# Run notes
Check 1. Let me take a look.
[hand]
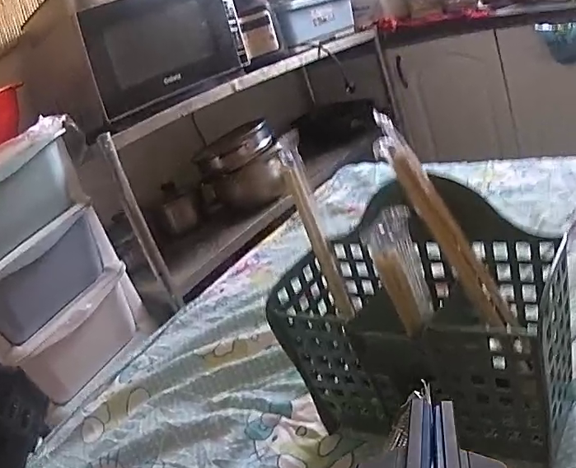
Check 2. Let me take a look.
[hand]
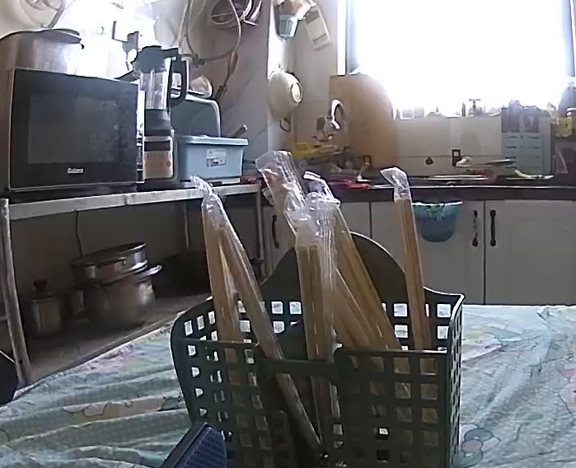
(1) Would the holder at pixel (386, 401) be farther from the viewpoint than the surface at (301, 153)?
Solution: no
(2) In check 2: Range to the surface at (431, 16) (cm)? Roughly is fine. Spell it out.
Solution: two hundred twenty-seven centimetres
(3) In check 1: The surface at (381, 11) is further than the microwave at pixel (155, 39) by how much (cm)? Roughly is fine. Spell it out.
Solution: ninety-one centimetres
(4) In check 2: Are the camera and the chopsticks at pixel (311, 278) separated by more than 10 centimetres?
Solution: yes
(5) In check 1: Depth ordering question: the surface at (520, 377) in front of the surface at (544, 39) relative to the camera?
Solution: yes
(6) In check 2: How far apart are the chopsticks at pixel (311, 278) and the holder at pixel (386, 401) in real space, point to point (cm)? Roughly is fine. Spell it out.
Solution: eight centimetres
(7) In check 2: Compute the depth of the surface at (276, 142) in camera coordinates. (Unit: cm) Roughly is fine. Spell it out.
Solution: two hundred twenty-nine centimetres
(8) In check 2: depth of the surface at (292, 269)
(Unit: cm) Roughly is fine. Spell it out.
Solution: thirty-five centimetres
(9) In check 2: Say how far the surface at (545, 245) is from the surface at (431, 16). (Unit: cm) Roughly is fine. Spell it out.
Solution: one hundred thirty-four centimetres
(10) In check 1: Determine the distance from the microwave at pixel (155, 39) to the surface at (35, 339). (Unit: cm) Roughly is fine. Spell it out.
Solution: sixty-six centimetres
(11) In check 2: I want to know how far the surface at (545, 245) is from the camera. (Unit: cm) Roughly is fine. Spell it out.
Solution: one hundred fifty-six centimetres
